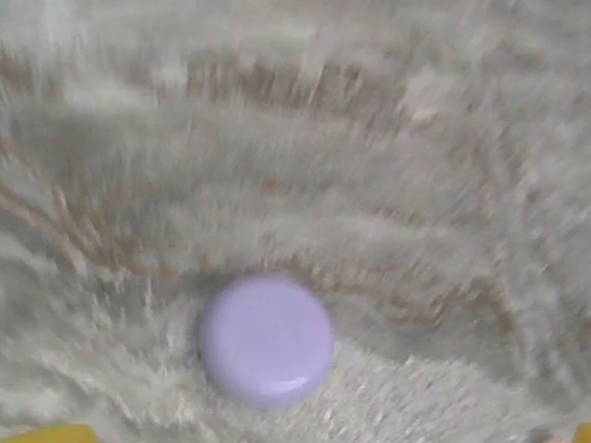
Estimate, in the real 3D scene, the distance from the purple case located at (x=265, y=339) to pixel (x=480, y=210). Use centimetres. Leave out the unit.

15.3

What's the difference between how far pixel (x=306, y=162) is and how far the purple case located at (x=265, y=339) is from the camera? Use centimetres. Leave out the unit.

6.5

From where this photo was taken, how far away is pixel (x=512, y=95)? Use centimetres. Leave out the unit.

39.4

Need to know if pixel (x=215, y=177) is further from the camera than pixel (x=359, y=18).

No

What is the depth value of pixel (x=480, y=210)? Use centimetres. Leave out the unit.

34.3

